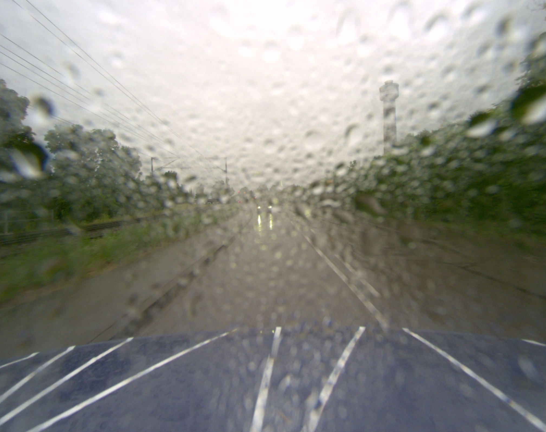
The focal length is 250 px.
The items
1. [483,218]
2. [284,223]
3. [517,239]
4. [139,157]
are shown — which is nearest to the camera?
[517,239]

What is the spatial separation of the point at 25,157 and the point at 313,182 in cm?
3496

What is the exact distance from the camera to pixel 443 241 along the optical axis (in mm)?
10316

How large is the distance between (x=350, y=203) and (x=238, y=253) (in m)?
18.1

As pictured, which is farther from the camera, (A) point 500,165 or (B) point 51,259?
(A) point 500,165

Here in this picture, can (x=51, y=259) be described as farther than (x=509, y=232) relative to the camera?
No

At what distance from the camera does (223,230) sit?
12.9 metres

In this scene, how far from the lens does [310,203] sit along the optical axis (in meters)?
48.0

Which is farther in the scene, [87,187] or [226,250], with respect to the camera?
[87,187]

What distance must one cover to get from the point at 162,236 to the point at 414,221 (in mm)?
11856

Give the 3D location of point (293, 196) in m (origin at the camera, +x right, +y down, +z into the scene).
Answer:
(5.30, -4.96, 62.38)

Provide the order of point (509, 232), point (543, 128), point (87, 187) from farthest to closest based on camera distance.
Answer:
point (87, 187) → point (509, 232) → point (543, 128)

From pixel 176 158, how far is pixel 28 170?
17904 millimetres

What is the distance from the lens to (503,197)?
7.77 m

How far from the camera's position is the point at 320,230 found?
12.9 meters

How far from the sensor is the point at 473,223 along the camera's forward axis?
8.63 meters

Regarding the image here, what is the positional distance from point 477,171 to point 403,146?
25918 mm

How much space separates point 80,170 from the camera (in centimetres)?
2155

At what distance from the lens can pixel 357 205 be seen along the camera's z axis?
842 inches

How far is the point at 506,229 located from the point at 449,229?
2.24 m

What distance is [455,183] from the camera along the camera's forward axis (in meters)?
8.80

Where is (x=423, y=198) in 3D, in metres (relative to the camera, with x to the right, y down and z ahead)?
(7.23, -0.85, 11.62)

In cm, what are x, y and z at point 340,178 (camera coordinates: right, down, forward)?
(716, -393, 2560)
